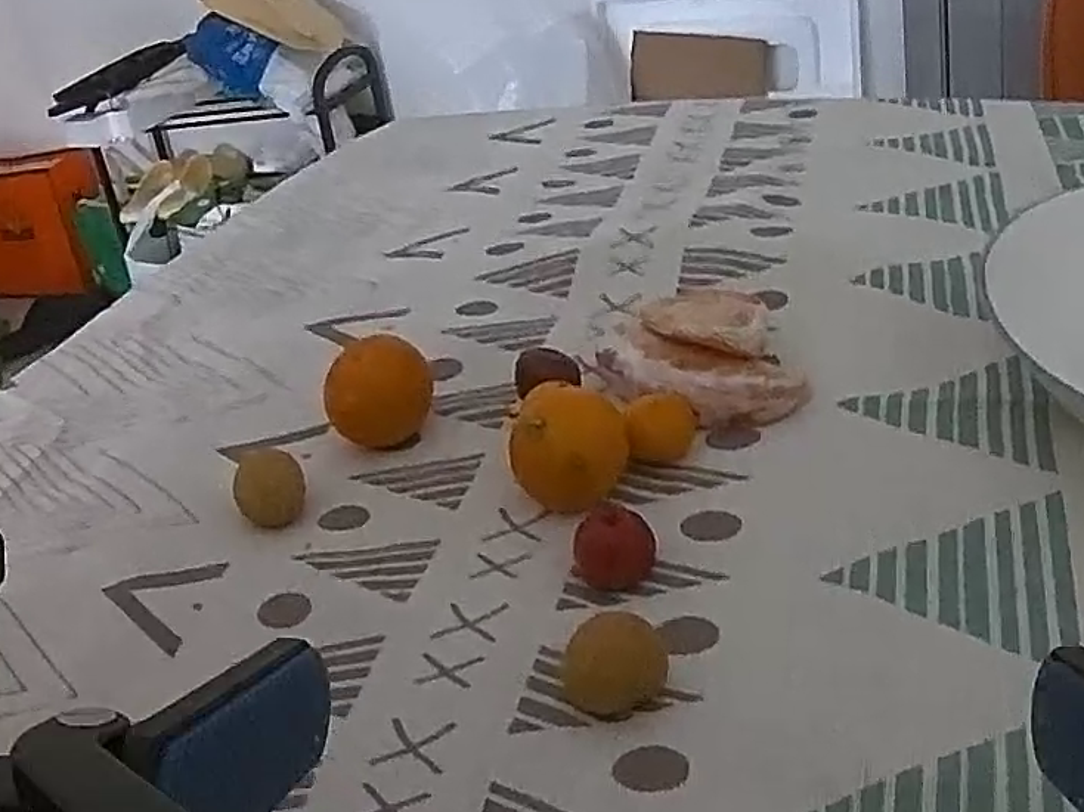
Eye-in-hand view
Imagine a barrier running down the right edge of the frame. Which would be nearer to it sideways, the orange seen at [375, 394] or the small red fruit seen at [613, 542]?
the small red fruit

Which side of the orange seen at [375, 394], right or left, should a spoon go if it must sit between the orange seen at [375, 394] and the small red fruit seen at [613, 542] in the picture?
right

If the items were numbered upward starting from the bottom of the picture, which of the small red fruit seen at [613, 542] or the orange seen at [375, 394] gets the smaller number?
the small red fruit

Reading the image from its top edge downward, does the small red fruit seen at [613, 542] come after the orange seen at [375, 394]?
yes

